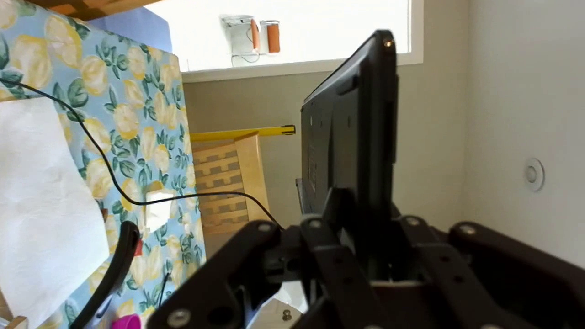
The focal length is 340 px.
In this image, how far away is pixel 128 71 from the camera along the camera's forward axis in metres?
0.712

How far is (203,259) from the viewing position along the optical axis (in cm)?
108.6

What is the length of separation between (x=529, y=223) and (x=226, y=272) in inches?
102.02

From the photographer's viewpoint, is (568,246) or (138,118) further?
(568,246)

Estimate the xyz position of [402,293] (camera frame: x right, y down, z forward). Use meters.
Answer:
(0.030, 0.035, 0.092)

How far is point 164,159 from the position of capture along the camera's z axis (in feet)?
2.803

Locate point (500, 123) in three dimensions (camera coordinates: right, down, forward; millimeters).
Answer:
(1427, -305, 2334)

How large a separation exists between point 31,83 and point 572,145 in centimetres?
224.7

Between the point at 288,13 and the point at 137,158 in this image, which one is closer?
the point at 137,158

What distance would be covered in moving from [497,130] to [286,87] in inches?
63.97

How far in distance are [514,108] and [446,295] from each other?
2.550 meters

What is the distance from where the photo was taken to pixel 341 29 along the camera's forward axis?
13.842ft

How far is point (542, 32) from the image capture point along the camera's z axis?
1881 mm

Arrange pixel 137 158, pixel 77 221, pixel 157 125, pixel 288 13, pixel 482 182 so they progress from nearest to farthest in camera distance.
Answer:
pixel 77 221 → pixel 137 158 → pixel 157 125 → pixel 482 182 → pixel 288 13

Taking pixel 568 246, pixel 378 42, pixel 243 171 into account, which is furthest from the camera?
pixel 568 246

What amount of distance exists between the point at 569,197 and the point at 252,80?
227.6cm

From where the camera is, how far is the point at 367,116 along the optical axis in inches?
4.71

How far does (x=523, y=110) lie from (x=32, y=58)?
243.5 centimetres

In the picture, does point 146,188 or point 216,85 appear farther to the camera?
point 216,85

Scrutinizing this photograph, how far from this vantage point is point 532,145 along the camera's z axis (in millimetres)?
2064

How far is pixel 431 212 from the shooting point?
9.906 feet

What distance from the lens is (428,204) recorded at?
299.8 cm

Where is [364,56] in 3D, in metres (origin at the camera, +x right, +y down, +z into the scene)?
(0.025, -0.039, 0.119)
